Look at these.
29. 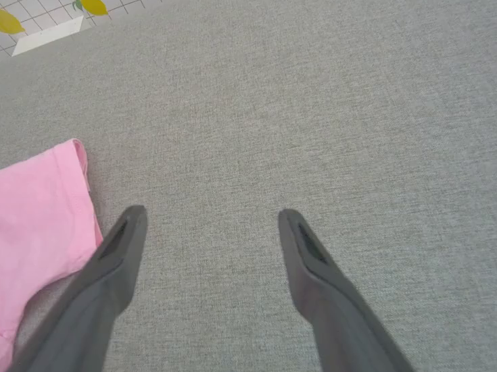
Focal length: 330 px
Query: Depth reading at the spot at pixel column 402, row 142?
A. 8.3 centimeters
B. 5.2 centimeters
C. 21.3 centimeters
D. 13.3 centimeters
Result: C
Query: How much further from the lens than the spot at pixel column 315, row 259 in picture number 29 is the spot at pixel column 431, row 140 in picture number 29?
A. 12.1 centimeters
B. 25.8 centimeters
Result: A
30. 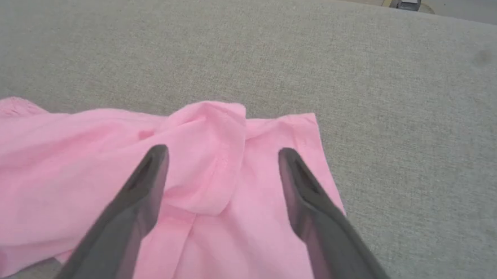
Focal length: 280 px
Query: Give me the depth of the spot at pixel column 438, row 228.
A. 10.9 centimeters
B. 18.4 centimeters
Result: B
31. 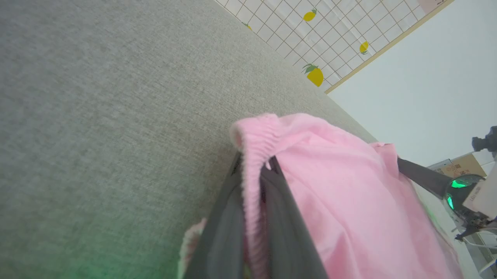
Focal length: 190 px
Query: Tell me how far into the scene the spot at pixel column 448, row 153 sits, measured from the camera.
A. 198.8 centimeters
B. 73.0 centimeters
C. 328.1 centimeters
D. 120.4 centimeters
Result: D
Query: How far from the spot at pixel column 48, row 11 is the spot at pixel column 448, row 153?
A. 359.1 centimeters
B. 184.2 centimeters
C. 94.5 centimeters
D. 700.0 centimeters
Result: B
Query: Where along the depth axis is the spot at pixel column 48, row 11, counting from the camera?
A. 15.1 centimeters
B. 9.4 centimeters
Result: B
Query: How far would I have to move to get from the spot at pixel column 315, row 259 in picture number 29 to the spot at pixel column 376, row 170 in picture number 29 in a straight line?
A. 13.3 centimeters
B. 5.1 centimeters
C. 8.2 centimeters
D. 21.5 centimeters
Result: A
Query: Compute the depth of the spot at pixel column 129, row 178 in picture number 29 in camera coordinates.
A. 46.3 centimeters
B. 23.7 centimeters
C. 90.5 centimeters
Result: B
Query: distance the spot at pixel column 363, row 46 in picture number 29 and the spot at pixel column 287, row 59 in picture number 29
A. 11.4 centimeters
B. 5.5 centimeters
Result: B
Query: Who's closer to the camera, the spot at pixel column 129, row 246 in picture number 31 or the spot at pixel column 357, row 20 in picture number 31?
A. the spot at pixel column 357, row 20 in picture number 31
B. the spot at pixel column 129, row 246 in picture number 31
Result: B
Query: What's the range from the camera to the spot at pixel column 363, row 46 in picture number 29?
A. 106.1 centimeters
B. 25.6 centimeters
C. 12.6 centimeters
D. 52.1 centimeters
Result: B
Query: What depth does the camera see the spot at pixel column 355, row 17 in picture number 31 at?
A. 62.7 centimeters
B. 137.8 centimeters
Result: A
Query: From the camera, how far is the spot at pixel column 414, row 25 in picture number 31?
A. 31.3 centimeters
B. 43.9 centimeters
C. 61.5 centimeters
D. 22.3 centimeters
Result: C
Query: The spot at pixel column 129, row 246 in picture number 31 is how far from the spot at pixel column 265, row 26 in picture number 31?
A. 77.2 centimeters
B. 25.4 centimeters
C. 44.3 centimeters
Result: A
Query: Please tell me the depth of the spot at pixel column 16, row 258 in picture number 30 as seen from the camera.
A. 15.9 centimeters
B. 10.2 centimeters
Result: A
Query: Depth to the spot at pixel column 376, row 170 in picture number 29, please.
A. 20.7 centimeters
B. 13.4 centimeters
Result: A
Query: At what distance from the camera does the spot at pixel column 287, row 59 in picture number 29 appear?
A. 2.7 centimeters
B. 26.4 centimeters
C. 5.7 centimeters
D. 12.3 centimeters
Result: B
